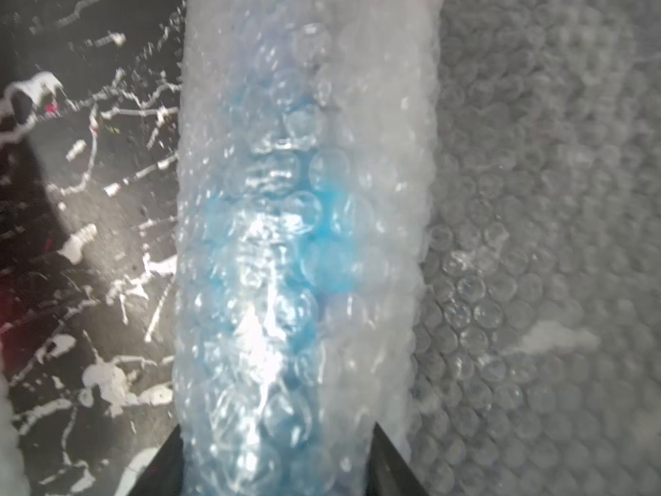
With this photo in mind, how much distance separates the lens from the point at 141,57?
0.455 feet

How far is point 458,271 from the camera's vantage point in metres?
0.142

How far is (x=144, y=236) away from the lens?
131 millimetres

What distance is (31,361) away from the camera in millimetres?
121

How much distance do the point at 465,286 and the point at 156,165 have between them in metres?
0.139

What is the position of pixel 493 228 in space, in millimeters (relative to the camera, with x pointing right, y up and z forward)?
(65, 7, 146)

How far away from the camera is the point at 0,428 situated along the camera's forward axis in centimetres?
9.3

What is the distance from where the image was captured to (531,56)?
0.511 feet

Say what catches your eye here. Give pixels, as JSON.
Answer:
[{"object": "translucent blue glass wine bottle", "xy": [280, 261]}]

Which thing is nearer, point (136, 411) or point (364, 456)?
point (364, 456)

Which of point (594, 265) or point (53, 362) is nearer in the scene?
point (53, 362)

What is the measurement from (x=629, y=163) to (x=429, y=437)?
0.432 feet

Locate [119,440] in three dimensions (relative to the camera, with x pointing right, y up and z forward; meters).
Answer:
(-0.087, -0.075, 0.121)

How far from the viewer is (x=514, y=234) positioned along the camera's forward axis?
0.146 metres

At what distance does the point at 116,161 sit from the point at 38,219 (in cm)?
4.3

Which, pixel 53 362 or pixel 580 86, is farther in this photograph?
pixel 580 86

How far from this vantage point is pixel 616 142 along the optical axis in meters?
0.155

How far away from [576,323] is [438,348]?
55mm
